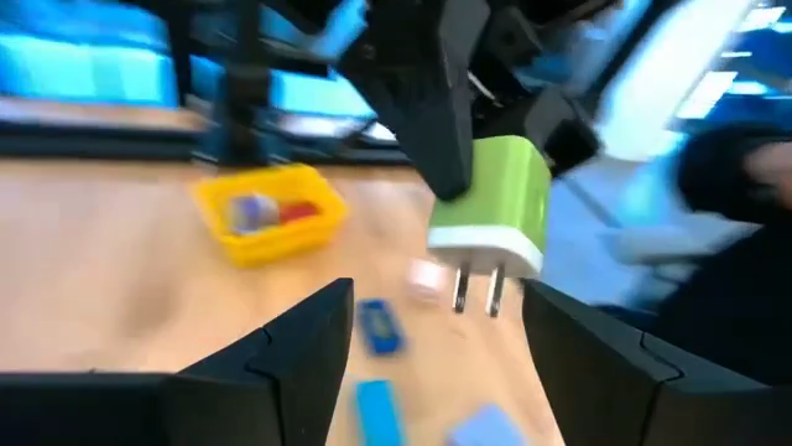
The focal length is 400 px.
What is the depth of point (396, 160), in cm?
72.2
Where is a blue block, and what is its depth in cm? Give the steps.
Pixel: (378, 414)
Edge pixels: (359, 416), (397, 411)
Apparent size = sqrt((397 - 359)^2 + (416 - 411)^2) = 38 px
True size ≈ 3.5 cm
Distance from the camera = focal length * true size / apparent size = 400 * 3.5 / 38 = 36.8 cm
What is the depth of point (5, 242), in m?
0.43
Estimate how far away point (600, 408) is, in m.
0.07
